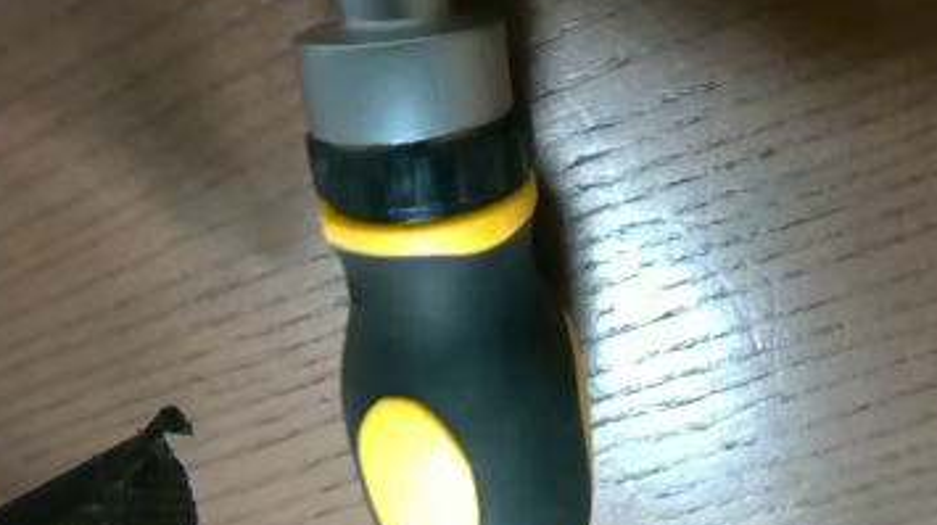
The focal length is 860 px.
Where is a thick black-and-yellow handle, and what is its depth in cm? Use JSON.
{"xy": [460, 381], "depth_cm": 9.0}
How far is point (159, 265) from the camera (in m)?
0.12
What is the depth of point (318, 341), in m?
0.12
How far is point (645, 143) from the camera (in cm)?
10.7
